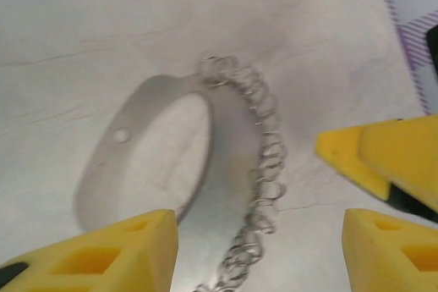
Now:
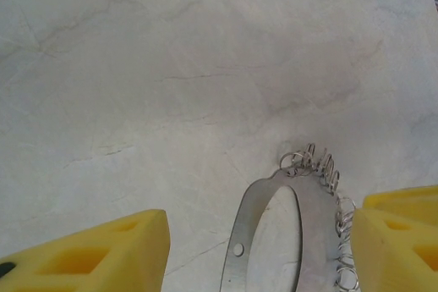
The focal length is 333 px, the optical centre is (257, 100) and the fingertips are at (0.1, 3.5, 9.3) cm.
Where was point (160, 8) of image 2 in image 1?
out of view
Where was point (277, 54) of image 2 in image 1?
[172, 15]
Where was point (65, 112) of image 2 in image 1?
out of view
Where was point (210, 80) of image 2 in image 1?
[74, 61]
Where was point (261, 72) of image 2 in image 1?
[152, 40]
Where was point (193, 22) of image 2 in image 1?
out of view
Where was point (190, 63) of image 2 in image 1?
[37, 41]
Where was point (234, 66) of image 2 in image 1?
[110, 37]
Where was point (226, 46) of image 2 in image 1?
[93, 13]
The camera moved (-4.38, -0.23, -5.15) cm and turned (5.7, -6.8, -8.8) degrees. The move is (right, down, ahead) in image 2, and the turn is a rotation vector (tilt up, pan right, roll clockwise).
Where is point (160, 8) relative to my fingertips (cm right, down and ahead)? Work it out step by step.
In image 1: out of view, so can't triangulate
Depth ≈ 24.3 cm
Right of the camera = (x − centre x) × depth / focal length = (160 − 257) × 24.3 / 333 = -7.1 cm
Down from the camera = (y − centre y) × depth / focal length = (8 − 100) × 24.3 / 333 = -6.7 cm
Offset = (right, down, depth) − fingertips = (-7.1, -6.7, 24.3) − (0.1, 3.5, 9.3) = (-7.2, -10.2, 15.0) cm
Between the fingers? no
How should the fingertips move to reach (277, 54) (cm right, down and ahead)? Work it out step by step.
In image 1: (172, 15)
Lens distortion: small
Corrected for the turn = (172, 15) rotated by (-5.7, 6.8, 8.8) degrees = (225, 42)
Shift in x = 225 − 277 = -52 px
Pixels from centre = 225 − 257 = -32 px
Depth = (focal length × move right − pixels from centre × move ahead) / shift = (333 × (-4.38) − (-32) × (-5.15)) / (-52) = (-1458.54 − 164.8) / (-52) = -1623.34 / (-52) = 31.2 cm
Right of the camera = (x − centre x) × depth / focal length = (277 − 257) × 31.2 / 333 = 1.9 cm
Down from the camera = (y − centre y) × depth / focal length = (54 − 100) × 31.2 / 333 = -4.3 cm
Offset = (right, down, depth) − fingertips = (1.9, -4.3, 31.2) − (0.1, 3.5, 9.3) = (1.8, -7.8, 21.9) cm
Between the fingers? no
